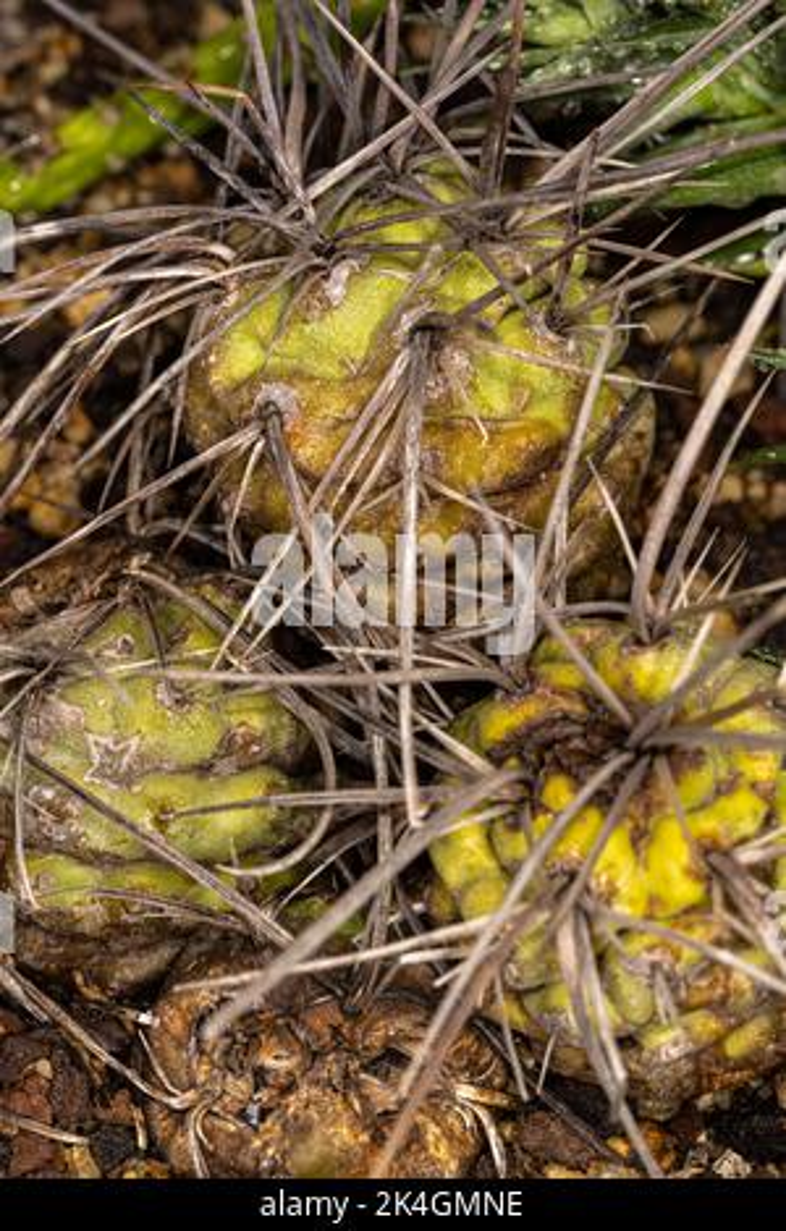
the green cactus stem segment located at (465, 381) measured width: 0.030 m
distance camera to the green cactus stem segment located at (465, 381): 0.186 m
